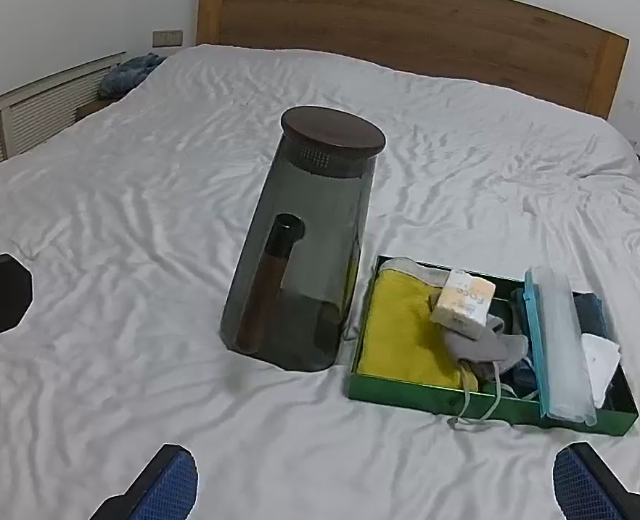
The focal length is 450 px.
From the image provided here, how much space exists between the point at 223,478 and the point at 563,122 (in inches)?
52.80

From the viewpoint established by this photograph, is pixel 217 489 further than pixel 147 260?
No

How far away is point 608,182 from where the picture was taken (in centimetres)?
99.5

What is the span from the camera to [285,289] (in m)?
0.367

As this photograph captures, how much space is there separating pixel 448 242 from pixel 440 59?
1237 millimetres

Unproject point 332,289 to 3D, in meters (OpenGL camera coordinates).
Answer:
(0.011, -0.025, -0.380)

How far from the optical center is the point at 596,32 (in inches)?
53.90

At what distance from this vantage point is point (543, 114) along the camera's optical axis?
3.996ft

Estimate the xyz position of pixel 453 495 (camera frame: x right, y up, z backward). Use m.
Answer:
(0.098, -0.176, -0.293)

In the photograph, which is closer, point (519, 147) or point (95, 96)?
point (519, 147)

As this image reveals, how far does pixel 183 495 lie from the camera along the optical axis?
9.4cm

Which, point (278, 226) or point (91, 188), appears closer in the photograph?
point (278, 226)

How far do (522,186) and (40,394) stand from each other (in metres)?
0.900

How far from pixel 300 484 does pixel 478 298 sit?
0.239m

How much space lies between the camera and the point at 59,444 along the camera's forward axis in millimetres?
304

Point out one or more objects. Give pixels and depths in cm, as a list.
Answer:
- small pale packet (466, 300): 40.6 cm
- grey sock (485, 347): 39.1 cm
- shallow green tray (427, 391): 36.1 cm
- folded yellow cloth (401, 333): 43.4 cm

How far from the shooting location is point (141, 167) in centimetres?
78.1

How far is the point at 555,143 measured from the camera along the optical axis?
1117 millimetres
